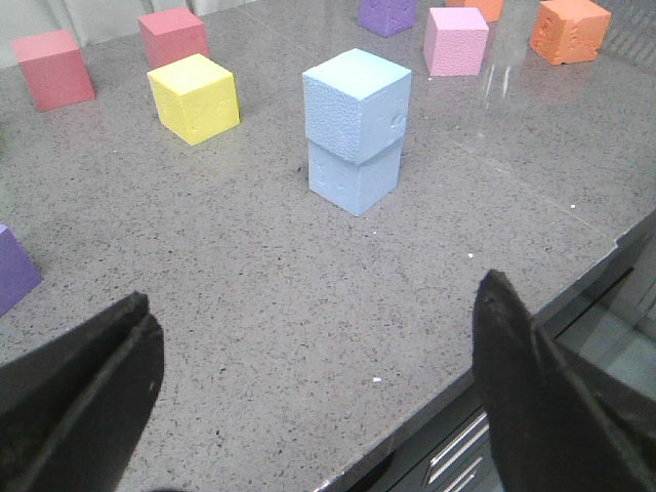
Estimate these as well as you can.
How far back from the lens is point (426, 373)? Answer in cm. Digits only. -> 33.4
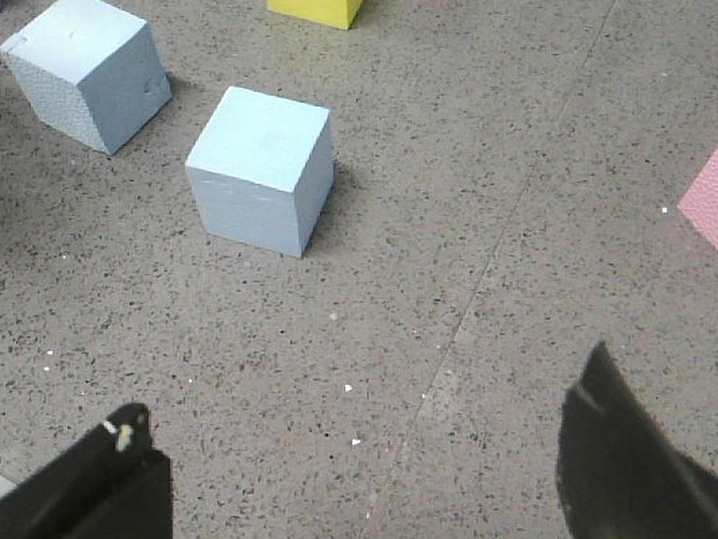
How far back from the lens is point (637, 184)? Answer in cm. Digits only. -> 40.3
